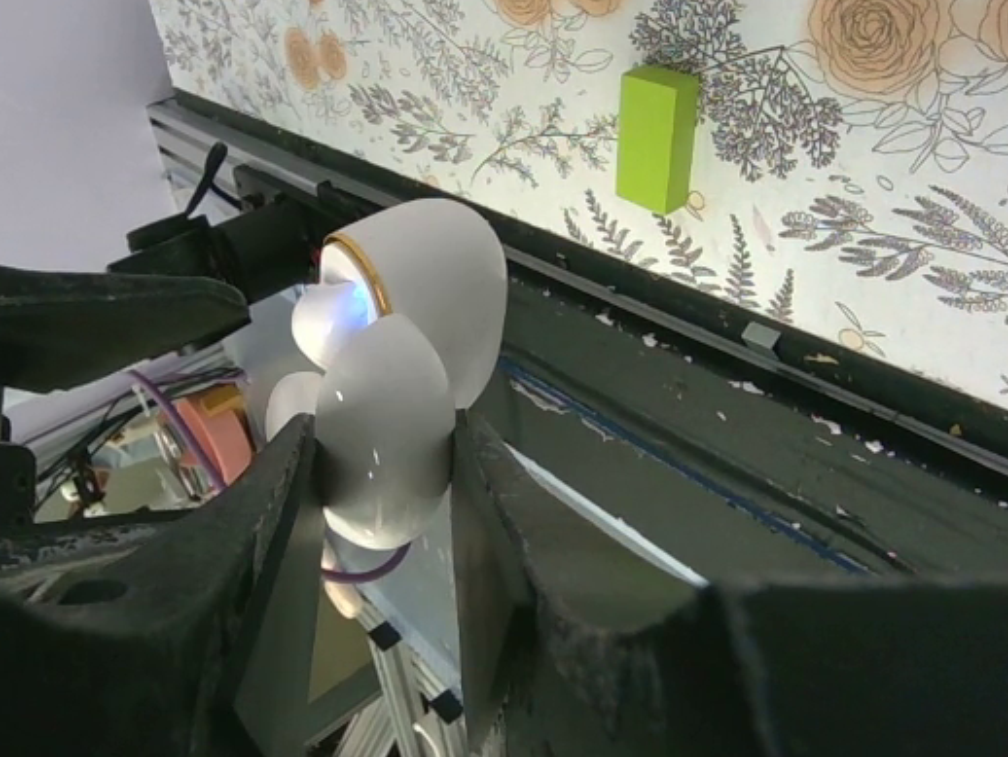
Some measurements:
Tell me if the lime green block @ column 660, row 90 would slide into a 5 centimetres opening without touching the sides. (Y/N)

Y

